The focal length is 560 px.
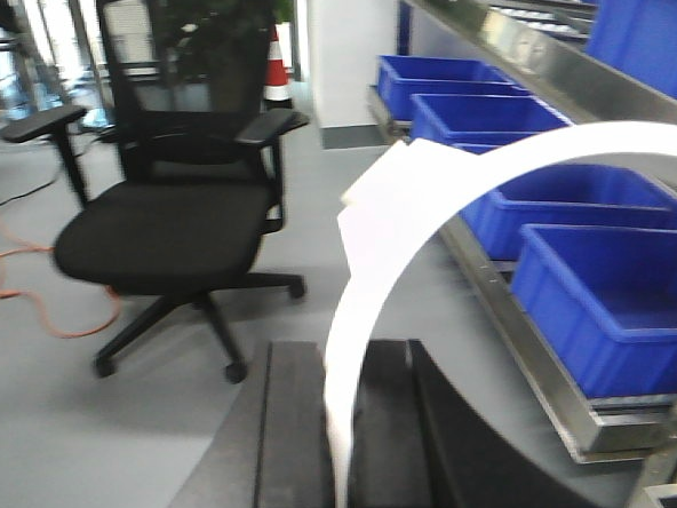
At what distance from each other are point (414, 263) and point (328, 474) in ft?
6.571

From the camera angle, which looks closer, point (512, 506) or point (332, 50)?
point (512, 506)

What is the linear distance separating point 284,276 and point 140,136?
61.0 centimetres

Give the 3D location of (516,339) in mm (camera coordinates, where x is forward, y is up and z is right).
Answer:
(1201, -178, 372)

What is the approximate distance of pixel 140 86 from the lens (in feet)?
5.225

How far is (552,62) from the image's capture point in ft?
2.808

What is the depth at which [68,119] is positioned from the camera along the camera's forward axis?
1415 mm

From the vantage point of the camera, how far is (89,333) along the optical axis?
69.93 inches

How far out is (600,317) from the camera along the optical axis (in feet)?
3.204

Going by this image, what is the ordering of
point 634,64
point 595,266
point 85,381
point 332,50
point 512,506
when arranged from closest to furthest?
1. point 512,506
2. point 634,64
3. point 595,266
4. point 85,381
5. point 332,50

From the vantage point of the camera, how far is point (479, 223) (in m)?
1.463

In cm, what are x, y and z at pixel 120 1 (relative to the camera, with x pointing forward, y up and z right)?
(148.3, 66.9, -57.7)

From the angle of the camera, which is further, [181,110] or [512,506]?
[181,110]

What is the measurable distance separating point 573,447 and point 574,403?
7.7 cm

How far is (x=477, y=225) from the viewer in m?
1.471

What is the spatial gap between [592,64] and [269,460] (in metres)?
0.852

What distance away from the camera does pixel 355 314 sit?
9.9 cm

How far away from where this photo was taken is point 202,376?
1610 mm

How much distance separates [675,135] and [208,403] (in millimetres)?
1538

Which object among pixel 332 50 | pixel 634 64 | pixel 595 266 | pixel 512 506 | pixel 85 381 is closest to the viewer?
pixel 512 506

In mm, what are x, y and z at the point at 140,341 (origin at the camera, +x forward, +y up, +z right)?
(1739, -265, -602)

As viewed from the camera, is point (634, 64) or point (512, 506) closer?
point (512, 506)

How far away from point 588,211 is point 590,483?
2.057 ft
